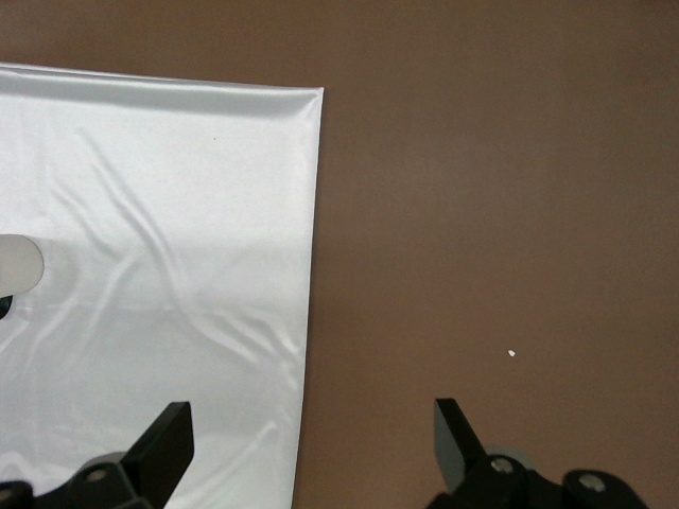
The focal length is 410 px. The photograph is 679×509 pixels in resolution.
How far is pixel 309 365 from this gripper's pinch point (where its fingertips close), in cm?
45.8

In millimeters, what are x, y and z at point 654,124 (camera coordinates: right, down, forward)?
(426, -180, 555)

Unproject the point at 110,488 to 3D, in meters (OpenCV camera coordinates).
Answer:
(-0.056, 0.056, 0.098)

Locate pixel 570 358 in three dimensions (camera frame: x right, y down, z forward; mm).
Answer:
(333, 150, 594)

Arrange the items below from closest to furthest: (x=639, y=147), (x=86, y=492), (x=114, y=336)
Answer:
(x=86, y=492), (x=639, y=147), (x=114, y=336)

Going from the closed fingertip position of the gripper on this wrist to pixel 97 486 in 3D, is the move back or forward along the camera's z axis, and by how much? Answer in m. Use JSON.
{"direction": "back", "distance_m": 0.065}

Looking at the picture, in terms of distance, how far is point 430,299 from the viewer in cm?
59.2

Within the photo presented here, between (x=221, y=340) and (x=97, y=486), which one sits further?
(x=221, y=340)

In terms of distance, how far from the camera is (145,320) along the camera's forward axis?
1.997 feet

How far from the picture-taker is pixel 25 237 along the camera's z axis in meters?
0.596

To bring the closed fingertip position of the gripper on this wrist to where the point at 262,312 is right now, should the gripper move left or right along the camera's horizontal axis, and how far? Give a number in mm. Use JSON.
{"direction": "left", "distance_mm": 106}

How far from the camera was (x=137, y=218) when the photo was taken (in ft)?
1.944

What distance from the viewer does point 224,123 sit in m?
0.574

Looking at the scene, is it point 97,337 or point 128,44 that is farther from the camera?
point 97,337

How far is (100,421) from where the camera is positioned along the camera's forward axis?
62.8 cm

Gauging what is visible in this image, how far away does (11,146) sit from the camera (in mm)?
585

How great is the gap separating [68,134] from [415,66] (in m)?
0.499

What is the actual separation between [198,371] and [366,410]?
259mm

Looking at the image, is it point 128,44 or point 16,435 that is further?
point 16,435

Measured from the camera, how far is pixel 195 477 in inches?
25.01

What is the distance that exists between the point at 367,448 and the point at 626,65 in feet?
2.139

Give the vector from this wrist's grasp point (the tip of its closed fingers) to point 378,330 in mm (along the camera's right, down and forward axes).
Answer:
(63, 48, 436)

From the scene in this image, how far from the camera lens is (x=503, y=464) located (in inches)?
4.07

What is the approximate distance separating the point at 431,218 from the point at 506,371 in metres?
0.251

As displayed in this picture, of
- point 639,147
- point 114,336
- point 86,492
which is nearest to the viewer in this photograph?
point 86,492

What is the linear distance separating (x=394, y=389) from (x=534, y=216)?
32.0 centimetres
